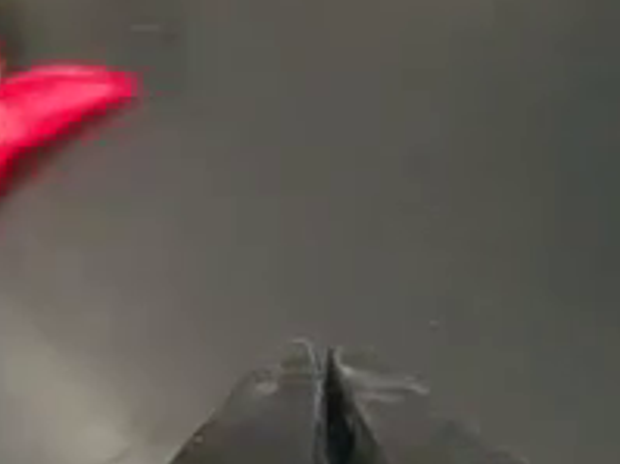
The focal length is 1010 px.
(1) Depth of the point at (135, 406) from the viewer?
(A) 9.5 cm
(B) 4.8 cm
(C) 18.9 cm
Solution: C
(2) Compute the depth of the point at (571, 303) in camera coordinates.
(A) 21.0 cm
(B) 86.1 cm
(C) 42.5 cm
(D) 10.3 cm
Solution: A
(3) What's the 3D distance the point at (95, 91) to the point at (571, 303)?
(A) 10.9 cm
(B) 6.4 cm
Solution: A
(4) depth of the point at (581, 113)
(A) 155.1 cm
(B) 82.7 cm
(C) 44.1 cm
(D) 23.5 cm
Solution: D
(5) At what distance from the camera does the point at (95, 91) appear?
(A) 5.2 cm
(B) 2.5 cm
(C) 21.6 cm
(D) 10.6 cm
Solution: C
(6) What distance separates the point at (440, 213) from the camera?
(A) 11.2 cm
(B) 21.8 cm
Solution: B
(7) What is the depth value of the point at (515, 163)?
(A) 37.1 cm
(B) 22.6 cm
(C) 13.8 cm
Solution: B
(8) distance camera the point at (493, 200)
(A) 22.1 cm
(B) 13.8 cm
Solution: A
